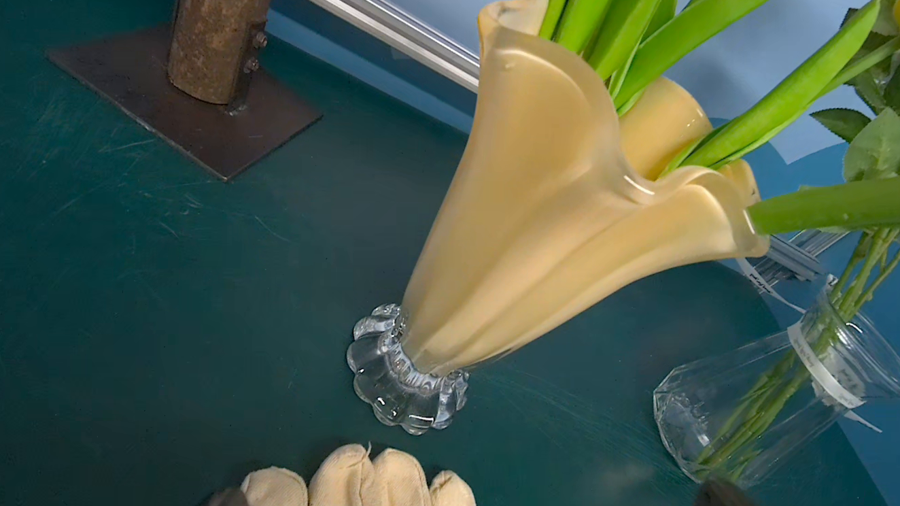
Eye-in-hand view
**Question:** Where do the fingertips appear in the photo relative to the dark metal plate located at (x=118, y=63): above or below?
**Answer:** Below

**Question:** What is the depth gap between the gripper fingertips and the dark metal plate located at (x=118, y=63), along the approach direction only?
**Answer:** 0.281 meters

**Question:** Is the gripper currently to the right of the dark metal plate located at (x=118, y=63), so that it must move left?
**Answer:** Yes

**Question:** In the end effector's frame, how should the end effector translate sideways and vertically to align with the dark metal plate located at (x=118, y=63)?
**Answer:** 0.257 meters left, 0.037 meters up

